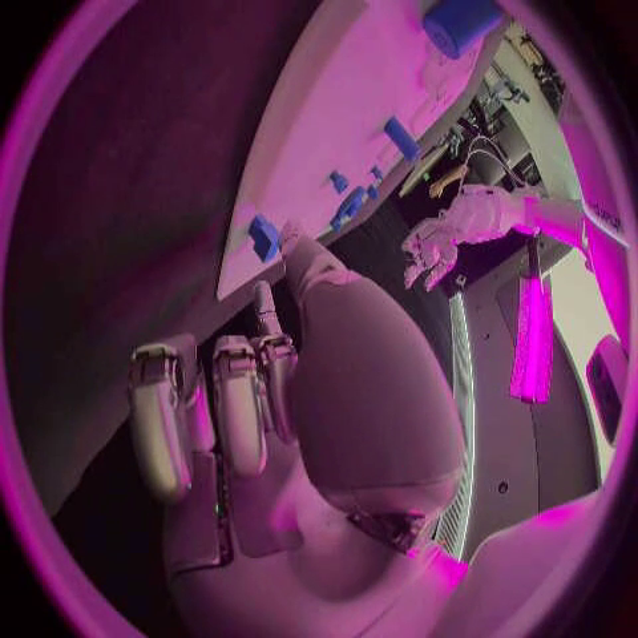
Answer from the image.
At what distance from the camera does the point at column 440, row 249 appear? A rough figure will do. -> 326 mm
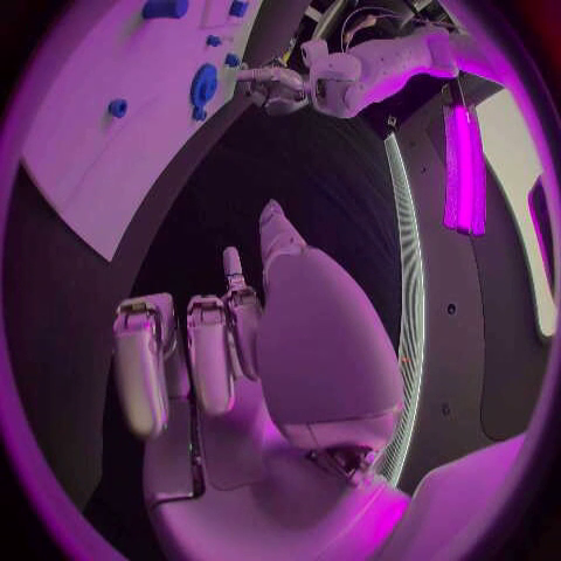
At what distance from the camera does the point at column 374, row 209 appear? A rough figure will do. -> 1248 mm
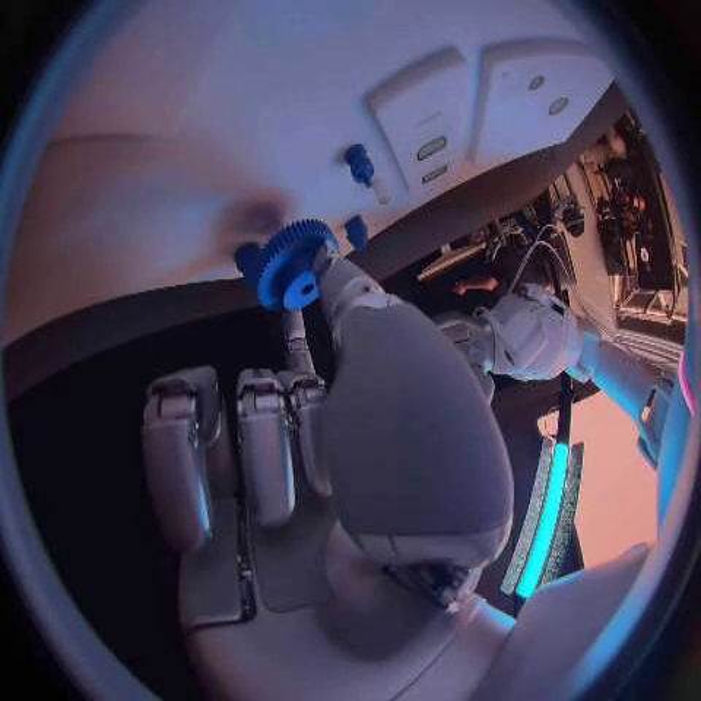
At what distance from the camera does the point at column 298, row 133 appear? A rough figure will do. -> 74 mm
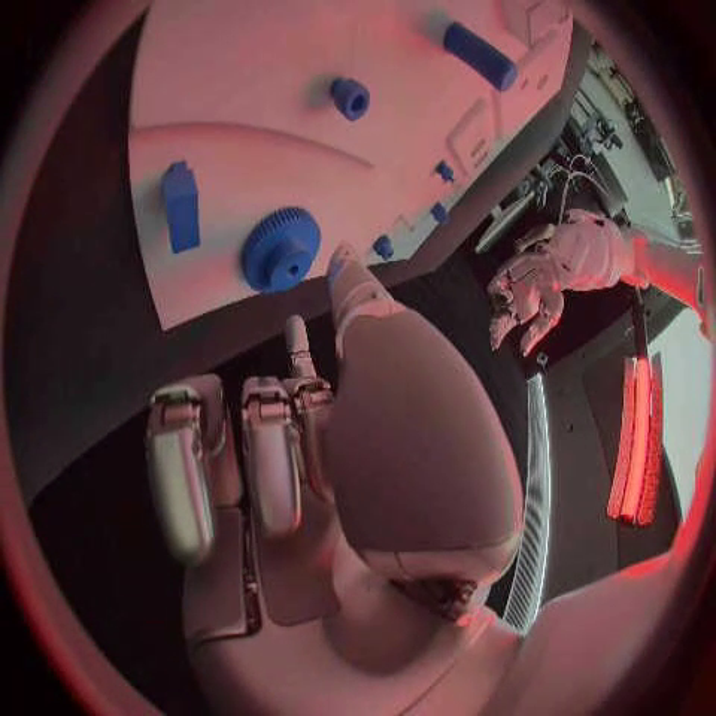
At what distance from the camera does the point at column 351, row 218 appear? A rough figure will do. -> 171 mm
